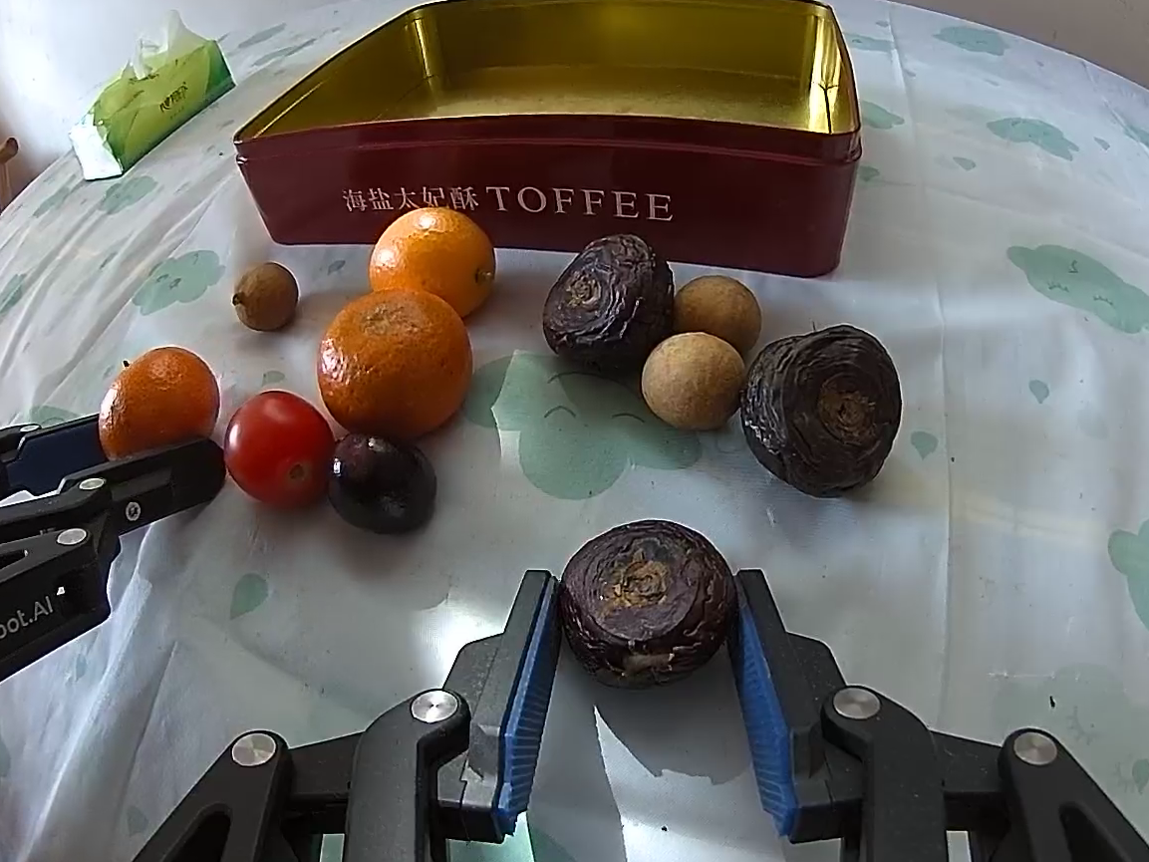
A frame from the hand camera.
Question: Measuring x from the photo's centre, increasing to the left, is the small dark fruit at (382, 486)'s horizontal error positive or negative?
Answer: positive

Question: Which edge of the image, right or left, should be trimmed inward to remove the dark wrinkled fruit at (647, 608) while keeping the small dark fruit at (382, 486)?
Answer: right

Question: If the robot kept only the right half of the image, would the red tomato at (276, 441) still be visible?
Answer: no

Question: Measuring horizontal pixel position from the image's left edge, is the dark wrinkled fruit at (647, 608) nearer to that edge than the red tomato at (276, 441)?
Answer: no

